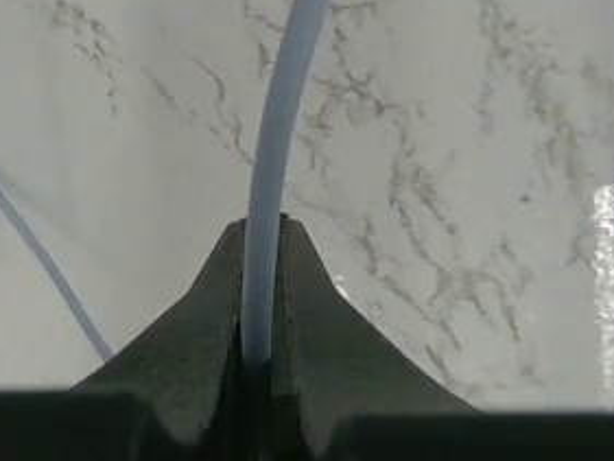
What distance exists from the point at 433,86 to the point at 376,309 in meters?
0.072

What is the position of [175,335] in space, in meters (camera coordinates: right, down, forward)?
(-0.014, 0.011, 0.095)

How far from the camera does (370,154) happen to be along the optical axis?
0.267m

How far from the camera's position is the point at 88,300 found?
253 millimetres

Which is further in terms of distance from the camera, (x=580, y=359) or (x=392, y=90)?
(x=580, y=359)

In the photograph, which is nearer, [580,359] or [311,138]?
[311,138]

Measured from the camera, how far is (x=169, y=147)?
0.252 meters

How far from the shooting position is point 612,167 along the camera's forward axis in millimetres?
289

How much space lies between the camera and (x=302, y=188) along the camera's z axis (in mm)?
264

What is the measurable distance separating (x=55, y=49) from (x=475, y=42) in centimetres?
13.0

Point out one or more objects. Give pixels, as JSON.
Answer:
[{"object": "thin pale cable", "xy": [320, 1]}]

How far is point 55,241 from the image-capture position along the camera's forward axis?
24.8 cm

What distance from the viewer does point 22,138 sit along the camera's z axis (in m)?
0.242

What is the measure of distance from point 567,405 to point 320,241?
4.07 inches

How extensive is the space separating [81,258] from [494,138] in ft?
0.441

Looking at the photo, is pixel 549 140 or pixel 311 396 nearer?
pixel 311 396

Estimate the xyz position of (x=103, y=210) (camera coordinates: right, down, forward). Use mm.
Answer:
(-60, -6, 250)

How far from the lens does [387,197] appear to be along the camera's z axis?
0.271 metres
